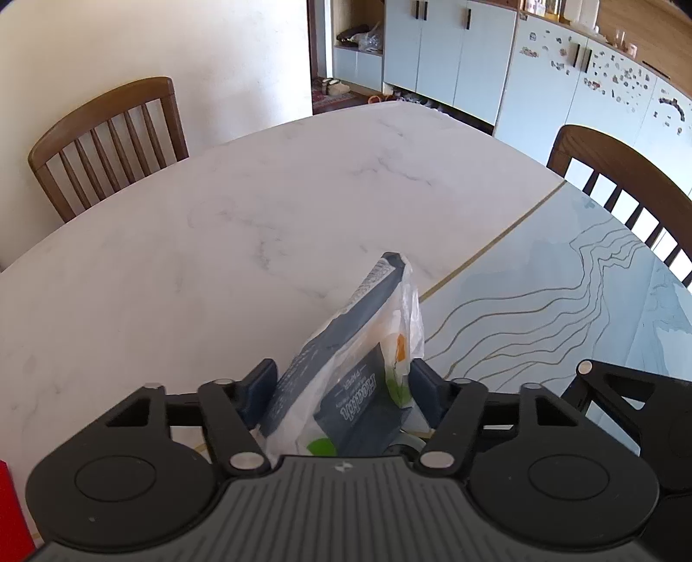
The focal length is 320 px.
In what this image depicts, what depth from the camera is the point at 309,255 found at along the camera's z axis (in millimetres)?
229

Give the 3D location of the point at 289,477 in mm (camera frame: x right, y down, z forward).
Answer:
(-10, 37, 55)

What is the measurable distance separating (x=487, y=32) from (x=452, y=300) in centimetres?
199.8

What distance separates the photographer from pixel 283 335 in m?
0.19

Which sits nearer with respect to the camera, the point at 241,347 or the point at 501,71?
the point at 241,347

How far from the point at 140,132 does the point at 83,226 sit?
0.66 meters

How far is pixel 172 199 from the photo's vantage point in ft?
0.91

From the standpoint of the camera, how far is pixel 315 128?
35.7 centimetres

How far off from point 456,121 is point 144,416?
0.46 metres

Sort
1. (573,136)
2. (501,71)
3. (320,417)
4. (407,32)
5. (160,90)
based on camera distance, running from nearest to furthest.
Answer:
(320,417)
(573,136)
(160,90)
(501,71)
(407,32)

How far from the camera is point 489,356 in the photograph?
0.18m

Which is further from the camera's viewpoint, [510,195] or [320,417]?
[510,195]

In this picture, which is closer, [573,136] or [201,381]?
[201,381]

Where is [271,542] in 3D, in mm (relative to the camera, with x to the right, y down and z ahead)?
(-11, 40, 39)

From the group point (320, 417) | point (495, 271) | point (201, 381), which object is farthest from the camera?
point (495, 271)

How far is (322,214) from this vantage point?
0.26m

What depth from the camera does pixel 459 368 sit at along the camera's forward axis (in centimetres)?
17.5

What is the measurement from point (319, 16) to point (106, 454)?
3127mm

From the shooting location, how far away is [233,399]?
0.10 m

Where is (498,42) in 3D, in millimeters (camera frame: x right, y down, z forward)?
(891, -1410, 1292)

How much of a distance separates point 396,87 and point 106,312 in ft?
8.51

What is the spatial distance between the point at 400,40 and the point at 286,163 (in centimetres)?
225.2

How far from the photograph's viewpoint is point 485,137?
0.36 meters
